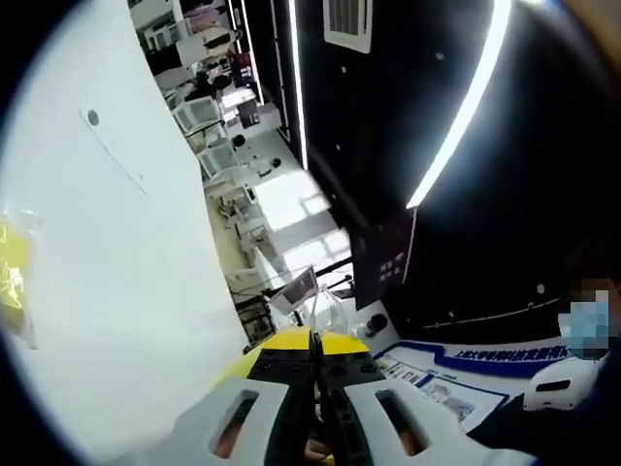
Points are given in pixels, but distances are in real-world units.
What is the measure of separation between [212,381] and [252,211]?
480.6 cm

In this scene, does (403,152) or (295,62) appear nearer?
(403,152)

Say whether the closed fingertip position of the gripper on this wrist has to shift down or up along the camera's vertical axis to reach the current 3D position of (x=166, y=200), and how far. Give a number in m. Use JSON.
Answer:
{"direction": "up", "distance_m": 0.145}

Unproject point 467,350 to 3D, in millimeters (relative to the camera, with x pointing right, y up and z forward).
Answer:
(1923, -1471, 1722)

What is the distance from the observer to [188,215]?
614 millimetres

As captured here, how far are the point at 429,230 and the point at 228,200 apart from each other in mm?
4207

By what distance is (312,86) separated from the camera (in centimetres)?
344.0

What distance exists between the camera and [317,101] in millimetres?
3601

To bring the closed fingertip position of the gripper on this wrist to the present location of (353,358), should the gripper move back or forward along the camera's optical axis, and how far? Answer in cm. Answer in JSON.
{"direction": "back", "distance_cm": 5.1}

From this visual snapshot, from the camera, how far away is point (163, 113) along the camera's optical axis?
0.564 meters

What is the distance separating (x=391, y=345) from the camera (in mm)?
3995

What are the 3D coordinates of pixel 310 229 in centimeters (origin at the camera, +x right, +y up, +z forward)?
(-10.2, 10.4, 527.8)

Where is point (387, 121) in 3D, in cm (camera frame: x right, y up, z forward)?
(102.2, 155.1, 242.6)

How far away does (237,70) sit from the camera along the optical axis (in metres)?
2.202

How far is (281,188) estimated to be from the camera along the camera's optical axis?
560.1 centimetres

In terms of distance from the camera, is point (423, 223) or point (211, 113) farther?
point (423, 223)

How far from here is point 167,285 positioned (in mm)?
339

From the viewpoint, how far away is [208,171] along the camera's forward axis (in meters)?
2.650

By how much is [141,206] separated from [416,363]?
11.215 ft

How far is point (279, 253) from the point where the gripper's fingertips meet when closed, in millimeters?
4890

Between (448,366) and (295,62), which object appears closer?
(448,366)

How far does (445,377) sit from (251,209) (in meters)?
4.984

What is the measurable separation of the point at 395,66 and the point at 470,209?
187.9cm

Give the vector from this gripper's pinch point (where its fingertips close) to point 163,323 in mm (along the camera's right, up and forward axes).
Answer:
(-266, -110, 144)

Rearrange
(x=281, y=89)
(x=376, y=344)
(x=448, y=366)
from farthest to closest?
(x=281, y=89) → (x=376, y=344) → (x=448, y=366)

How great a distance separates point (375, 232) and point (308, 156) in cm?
510.0

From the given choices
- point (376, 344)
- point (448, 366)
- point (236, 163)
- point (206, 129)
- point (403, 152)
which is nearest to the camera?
point (448, 366)
